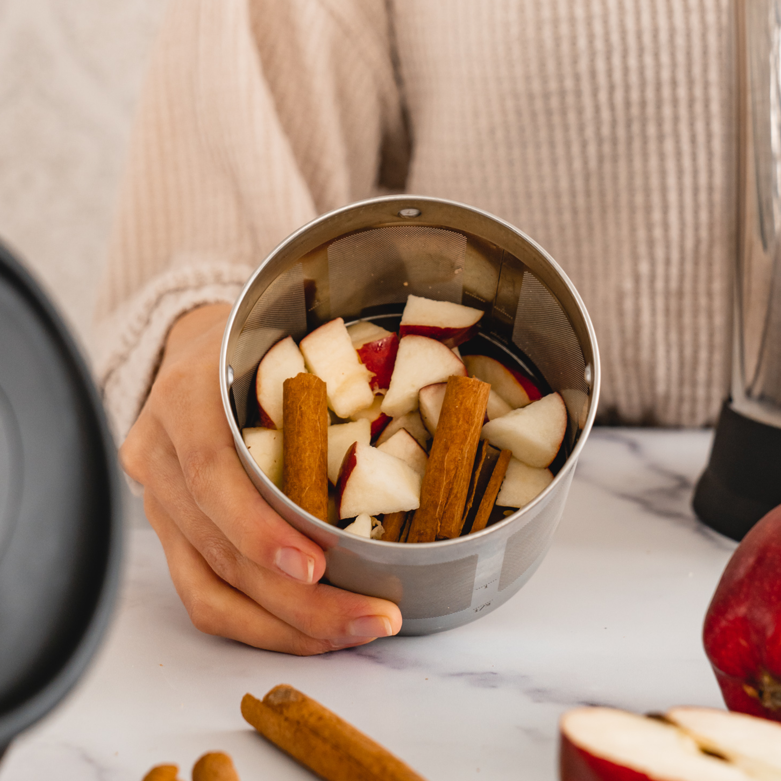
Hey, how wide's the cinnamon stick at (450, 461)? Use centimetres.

Approximately 1.1 cm.

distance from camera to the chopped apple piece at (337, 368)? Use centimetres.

Approximately 30.9 cm.

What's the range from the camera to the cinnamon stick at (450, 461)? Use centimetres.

Approximately 28.8 cm.

